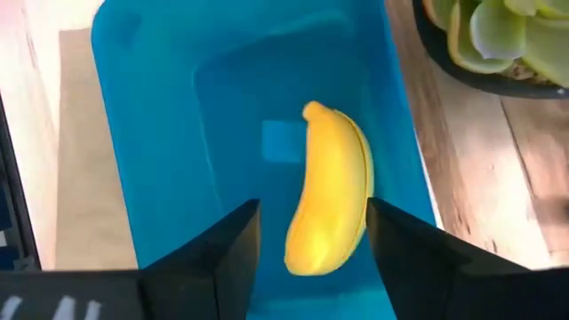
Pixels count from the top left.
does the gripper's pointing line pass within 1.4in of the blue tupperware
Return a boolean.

False

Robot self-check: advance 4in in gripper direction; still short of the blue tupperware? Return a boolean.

False

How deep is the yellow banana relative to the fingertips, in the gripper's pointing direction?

For the fingertips to be even with the yellow banana, the arm must advance 1.2in.

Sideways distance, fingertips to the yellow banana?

Measured left/right from the fingertips, the yellow banana sits 0.4in right.

